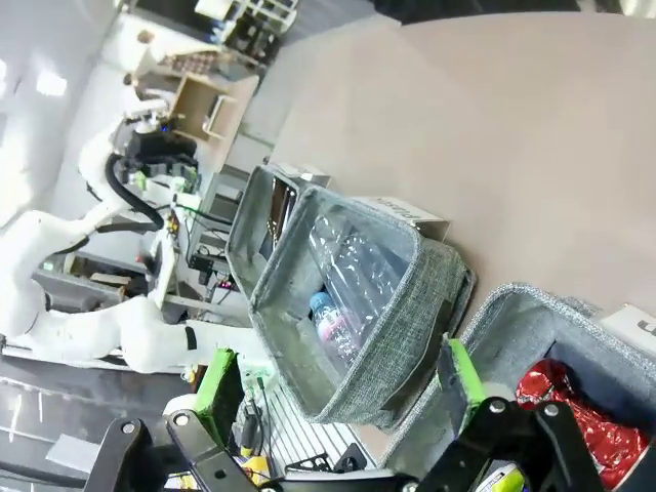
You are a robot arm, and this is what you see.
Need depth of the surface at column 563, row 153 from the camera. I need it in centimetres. 30.7 cm
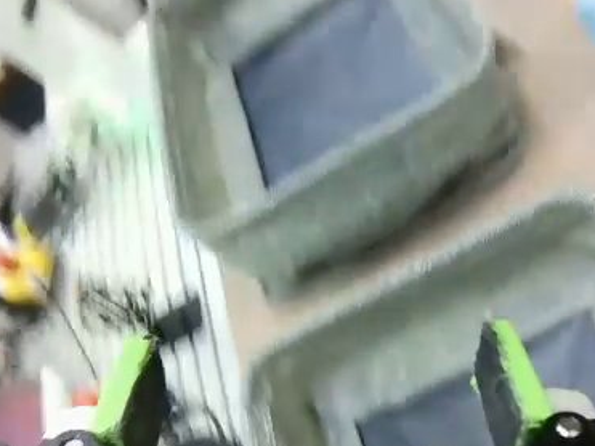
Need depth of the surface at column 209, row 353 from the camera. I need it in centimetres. 64.9 cm
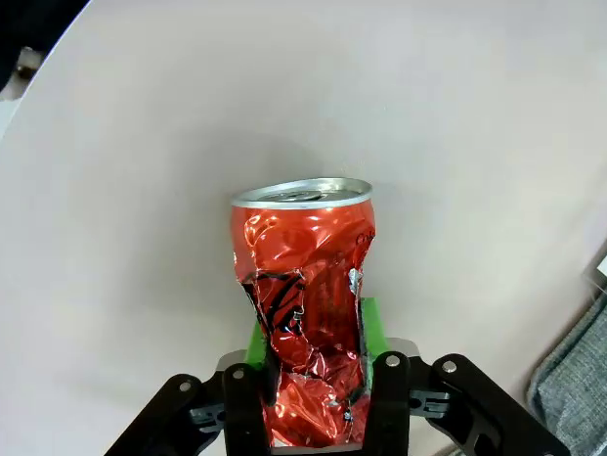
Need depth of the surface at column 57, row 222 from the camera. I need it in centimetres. 14.9 cm
